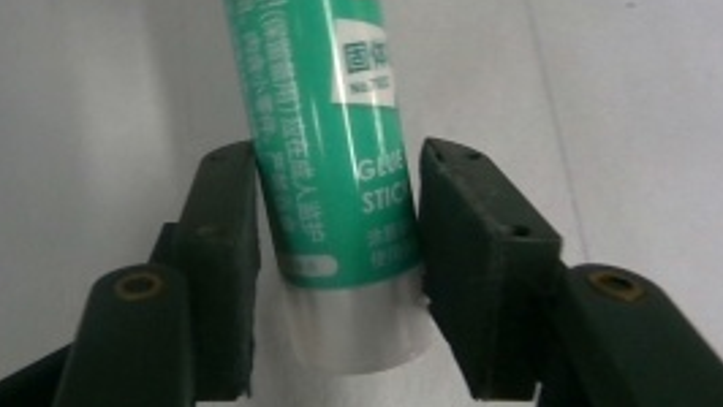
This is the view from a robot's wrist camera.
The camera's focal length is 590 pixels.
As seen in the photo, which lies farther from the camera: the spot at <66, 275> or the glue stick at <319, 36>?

spot at <66, 275>

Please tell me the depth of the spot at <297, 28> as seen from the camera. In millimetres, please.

76

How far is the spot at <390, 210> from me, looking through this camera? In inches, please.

3.3

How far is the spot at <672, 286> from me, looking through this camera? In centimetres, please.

15.9

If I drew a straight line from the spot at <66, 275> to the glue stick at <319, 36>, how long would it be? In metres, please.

0.074

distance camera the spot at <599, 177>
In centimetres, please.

15.8

